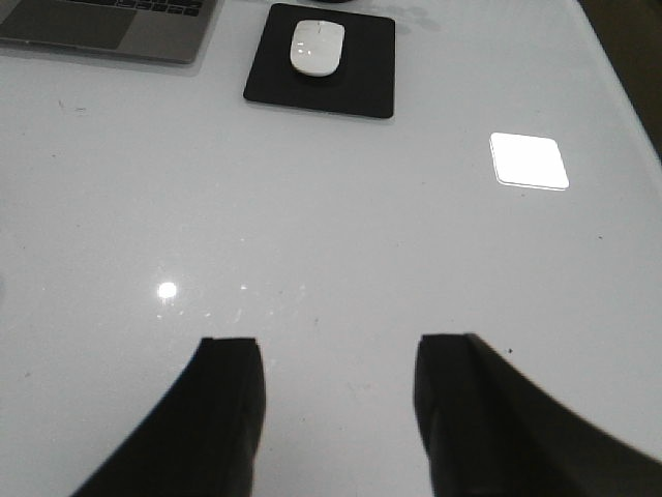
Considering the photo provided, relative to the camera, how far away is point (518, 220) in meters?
0.474

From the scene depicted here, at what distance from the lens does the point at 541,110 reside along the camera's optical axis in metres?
0.581

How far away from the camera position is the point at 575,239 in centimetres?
46.6

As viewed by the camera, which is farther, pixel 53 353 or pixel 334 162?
pixel 334 162

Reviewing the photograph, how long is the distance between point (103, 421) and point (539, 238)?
37.9 centimetres

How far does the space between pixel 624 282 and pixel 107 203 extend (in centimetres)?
45.0

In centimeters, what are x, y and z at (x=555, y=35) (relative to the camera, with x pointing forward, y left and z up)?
(68.7, -30.5, 26.8)

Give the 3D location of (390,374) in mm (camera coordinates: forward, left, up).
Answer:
(369, -45, -100)

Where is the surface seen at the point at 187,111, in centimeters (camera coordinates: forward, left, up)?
(52.5, 14.4, 12.8)

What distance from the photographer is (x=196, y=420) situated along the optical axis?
0.084m

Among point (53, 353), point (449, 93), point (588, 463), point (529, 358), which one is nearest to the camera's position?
point (588, 463)

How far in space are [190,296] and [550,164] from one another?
379mm

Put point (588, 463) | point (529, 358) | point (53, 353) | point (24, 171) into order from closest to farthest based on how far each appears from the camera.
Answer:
1. point (588, 463)
2. point (53, 353)
3. point (529, 358)
4. point (24, 171)

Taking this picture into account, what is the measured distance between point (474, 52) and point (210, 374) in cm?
63.8

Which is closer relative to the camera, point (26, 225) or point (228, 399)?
point (228, 399)

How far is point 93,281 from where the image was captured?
0.394m

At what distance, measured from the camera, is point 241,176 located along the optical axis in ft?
1.562

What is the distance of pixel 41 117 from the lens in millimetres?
499

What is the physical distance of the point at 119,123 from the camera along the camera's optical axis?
50.4cm

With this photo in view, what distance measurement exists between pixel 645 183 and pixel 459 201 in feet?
0.665

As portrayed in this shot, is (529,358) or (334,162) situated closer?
(529,358)

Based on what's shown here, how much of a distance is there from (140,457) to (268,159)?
431 mm

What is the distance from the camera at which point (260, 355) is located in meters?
0.112
